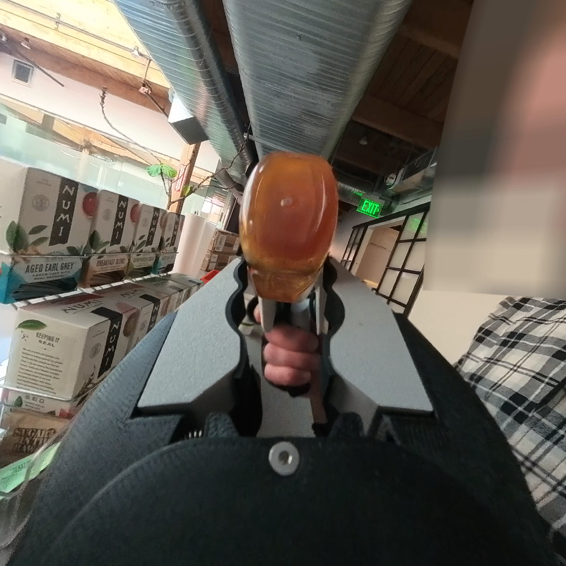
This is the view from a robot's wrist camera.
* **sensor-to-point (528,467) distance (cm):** 18
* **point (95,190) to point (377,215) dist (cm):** 417
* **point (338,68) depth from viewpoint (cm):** 160
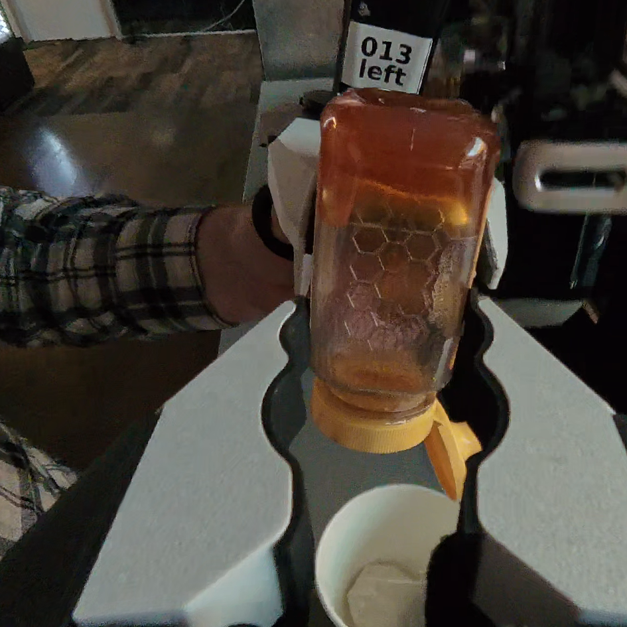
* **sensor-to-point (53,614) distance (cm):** 6
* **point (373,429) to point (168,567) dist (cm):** 8
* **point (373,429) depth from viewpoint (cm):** 14
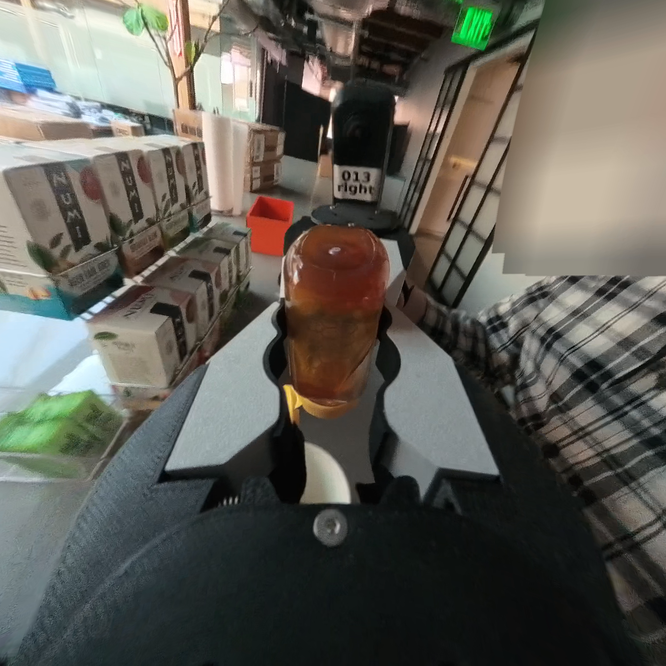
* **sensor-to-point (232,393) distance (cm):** 8
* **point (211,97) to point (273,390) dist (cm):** 611
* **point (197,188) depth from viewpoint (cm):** 48
